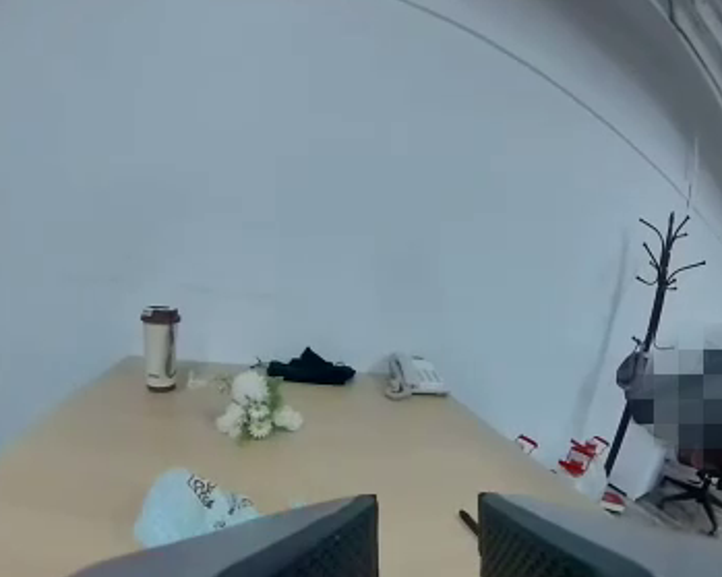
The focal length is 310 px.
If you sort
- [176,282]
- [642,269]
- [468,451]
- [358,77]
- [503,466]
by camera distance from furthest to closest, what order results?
[642,269], [358,77], [176,282], [468,451], [503,466]

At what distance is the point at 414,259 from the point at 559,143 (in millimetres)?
952

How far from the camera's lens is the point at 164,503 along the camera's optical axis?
267 millimetres

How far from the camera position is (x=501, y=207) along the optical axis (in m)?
1.186

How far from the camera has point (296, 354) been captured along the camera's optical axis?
1027 mm

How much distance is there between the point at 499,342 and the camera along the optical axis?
3.911 ft

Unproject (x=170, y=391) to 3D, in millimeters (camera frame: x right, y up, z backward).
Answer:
(-468, -228, -703)

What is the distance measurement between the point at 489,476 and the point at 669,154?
8.501 feet

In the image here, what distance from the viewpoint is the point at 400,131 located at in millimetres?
1086

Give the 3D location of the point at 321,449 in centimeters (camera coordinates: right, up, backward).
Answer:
(-8.3, -29.3, -53.5)

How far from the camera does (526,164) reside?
121.5cm

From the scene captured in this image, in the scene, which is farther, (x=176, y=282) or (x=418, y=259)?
(x=418, y=259)

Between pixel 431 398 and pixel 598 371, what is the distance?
1.180 metres

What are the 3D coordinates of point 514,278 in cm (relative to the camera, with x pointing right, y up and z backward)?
(62.9, 6.0, -120.4)

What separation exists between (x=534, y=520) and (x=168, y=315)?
0.799 metres

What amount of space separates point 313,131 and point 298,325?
0.632 m

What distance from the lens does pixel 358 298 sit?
3.504 feet

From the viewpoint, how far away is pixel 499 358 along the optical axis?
47.00 inches

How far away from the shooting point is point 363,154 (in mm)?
1060

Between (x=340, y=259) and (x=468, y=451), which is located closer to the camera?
(x=468, y=451)

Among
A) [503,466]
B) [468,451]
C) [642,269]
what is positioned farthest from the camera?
[642,269]

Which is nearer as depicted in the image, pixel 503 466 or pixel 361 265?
pixel 503 466

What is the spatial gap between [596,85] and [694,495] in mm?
2636
